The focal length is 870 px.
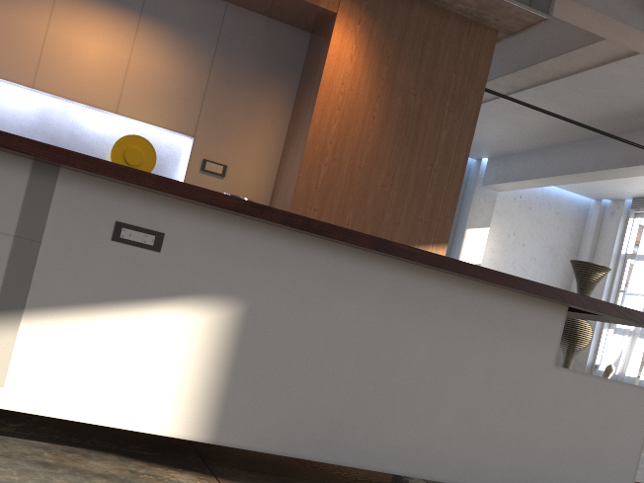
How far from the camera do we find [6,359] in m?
2.90

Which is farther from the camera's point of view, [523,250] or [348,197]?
[523,250]

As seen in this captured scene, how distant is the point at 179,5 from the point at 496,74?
14.8 ft

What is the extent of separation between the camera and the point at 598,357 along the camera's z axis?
15623 mm

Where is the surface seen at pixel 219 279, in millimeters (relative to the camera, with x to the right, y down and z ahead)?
(-355, 133, 3108)

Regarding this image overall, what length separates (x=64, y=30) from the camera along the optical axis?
5532mm

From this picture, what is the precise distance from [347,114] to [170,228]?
2604 mm

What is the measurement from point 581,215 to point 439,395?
1416 centimetres

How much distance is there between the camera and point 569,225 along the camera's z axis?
16622 millimetres

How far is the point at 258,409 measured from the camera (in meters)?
3.15

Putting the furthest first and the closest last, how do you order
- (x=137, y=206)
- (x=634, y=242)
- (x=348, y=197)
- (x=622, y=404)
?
(x=634, y=242)
(x=348, y=197)
(x=622, y=404)
(x=137, y=206)

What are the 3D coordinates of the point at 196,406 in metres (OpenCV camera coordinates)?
(-0.44, 0.58, 3.08)

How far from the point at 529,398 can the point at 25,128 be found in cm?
371

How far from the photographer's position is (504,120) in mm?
12755

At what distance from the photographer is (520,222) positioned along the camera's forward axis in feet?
53.5

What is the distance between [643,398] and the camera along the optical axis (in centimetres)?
364

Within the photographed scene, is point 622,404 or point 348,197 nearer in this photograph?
point 622,404

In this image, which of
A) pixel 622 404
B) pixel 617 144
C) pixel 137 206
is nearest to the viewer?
pixel 137 206

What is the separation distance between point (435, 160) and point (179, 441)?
2.77m

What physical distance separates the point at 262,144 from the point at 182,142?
535mm

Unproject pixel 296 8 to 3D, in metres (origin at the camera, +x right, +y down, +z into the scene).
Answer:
(-0.15, -1.44, 5.58)

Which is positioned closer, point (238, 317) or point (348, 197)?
point (238, 317)

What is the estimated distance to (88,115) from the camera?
5.80 m
